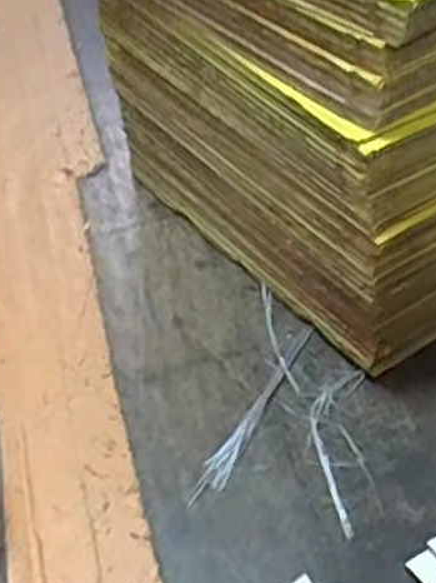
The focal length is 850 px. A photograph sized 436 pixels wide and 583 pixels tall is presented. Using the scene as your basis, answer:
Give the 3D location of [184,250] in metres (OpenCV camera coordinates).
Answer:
(-0.033, -0.040, 0.854)

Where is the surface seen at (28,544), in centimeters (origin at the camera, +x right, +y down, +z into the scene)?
(-13.6, 18.2, 61.1)

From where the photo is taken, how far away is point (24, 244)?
0.881m

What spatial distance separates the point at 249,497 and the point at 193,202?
329mm

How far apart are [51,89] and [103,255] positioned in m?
0.367

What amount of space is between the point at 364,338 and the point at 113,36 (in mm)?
392

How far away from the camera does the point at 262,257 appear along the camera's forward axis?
775 mm

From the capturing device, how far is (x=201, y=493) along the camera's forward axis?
0.629 metres

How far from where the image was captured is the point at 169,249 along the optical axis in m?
0.860

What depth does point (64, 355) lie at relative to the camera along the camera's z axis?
0.753 m

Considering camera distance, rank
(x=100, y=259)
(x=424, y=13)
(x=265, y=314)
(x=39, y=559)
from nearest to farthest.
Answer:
(x=424, y=13) → (x=39, y=559) → (x=265, y=314) → (x=100, y=259)

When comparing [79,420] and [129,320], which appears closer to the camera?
[79,420]

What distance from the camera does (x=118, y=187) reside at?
3.097ft

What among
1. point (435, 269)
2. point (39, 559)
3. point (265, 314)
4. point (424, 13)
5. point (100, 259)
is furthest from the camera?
point (100, 259)

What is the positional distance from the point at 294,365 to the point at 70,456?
0.636 ft

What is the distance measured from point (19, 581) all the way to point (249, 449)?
7.49 inches

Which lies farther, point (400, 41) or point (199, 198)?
point (199, 198)

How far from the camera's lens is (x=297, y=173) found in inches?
25.53

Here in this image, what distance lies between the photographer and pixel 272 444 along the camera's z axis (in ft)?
2.164

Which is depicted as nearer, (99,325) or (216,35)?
(216,35)

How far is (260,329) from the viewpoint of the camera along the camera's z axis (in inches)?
29.48

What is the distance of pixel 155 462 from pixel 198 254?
0.258 meters

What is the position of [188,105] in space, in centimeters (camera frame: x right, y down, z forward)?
(-2.5, -16.3, 76.7)
